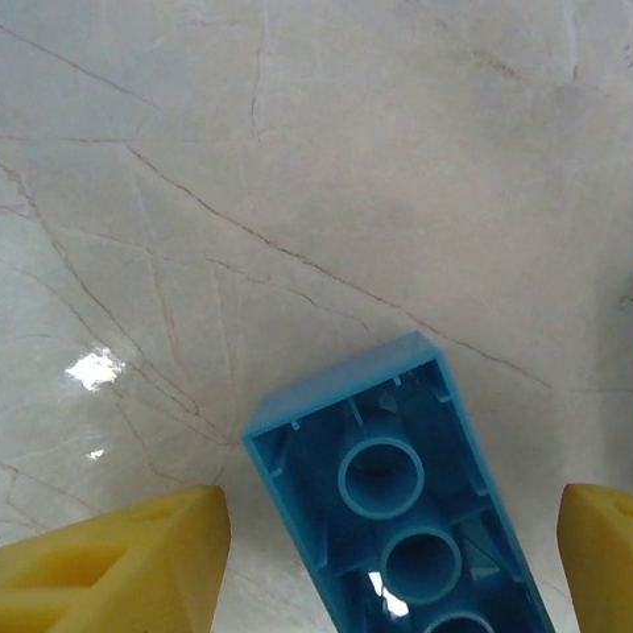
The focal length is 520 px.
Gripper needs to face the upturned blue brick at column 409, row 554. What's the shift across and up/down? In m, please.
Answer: 0.003 m to the right and 0.001 m down.
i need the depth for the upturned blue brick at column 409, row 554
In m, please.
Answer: 0.087 m.
